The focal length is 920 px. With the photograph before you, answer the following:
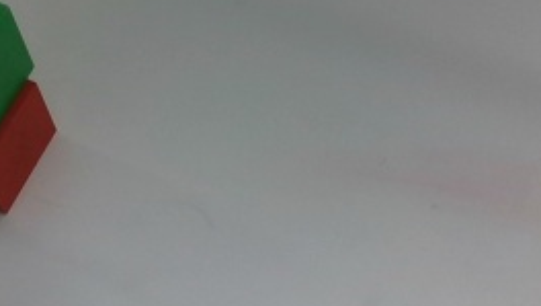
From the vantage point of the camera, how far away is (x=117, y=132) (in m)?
0.459

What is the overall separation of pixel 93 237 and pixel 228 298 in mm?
71

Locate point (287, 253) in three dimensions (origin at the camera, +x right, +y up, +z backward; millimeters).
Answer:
(8, -47, -432)

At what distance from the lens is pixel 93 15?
49.1 cm

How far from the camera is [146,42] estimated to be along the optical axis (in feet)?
1.589

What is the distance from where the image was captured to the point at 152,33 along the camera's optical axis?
0.487m

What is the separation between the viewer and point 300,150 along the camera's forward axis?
457 millimetres

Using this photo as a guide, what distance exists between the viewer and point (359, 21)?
492mm

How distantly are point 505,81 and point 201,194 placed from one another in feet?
0.538

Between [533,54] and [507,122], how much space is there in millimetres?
44

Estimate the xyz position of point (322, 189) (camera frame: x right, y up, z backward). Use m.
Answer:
(0.025, -0.018, -0.447)

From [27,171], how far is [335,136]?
0.152 metres

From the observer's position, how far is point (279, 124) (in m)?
0.464

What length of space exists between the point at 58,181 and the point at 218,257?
8.8 centimetres

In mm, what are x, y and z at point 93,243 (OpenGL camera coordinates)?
(-84, -43, -432)

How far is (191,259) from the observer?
430mm

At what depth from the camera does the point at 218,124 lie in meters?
0.463
